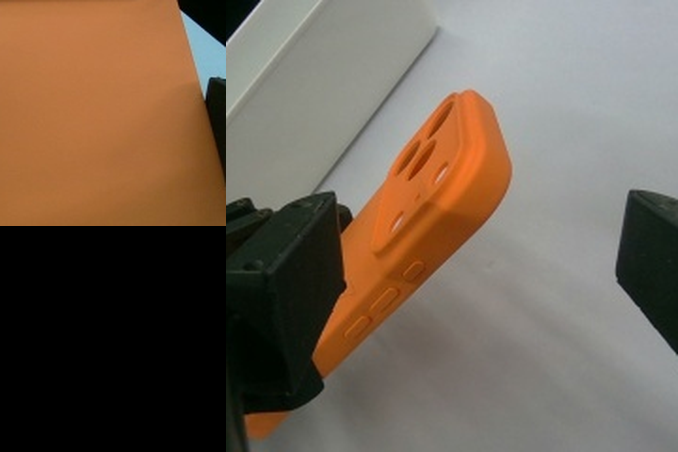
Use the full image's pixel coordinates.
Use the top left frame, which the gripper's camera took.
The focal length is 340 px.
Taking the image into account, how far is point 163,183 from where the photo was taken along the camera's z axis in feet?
0.279

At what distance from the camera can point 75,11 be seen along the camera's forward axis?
97 millimetres

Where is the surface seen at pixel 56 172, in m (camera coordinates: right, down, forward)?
(-0.013, 0.014, 0.079)

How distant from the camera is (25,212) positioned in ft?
0.245

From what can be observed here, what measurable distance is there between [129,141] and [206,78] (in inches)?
12.04

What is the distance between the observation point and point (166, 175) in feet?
0.281

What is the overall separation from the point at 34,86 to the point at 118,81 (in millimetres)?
22

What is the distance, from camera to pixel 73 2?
9.8 cm

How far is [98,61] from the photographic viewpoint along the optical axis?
0.092 meters

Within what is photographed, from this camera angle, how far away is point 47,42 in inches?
3.59

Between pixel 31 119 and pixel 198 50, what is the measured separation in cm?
36.1

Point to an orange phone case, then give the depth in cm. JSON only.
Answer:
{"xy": [75, 124], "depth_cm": 8.4}

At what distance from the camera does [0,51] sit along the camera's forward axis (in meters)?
0.088

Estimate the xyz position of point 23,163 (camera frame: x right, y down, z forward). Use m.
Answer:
(-0.021, 0.012, 0.078)
